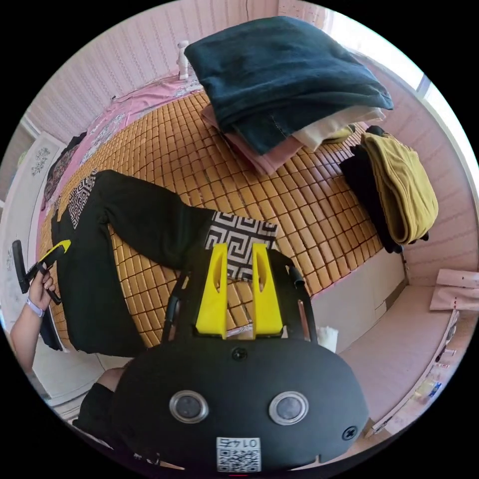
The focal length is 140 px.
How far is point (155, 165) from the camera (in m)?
0.29
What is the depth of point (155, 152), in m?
0.30
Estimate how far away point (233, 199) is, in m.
0.26
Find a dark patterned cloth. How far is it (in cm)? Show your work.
Pixel: (240, 233)
Endpoints: (229, 276), (246, 218)
Size in pixels = √((246 − 229)² + (276 − 218)²) = 60 px
Physical size ≈ 10.7 cm
Depth = focal length × physical size / size in pixels = 140 × 10.7 / 60 = 25.0 cm
